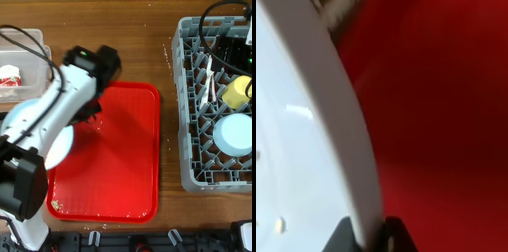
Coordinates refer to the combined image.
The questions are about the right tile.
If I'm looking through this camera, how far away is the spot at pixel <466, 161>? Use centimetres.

Maybe 21.7 centimetres.

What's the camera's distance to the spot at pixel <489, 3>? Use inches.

Approximately 7.4 inches.

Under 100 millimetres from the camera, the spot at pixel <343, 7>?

no

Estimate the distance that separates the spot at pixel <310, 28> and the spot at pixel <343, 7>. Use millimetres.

I get 138 millimetres.

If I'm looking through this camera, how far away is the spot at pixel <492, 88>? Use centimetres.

I'd say 20.1 centimetres.

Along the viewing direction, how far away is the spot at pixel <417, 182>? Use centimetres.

Maybe 23.0 centimetres.

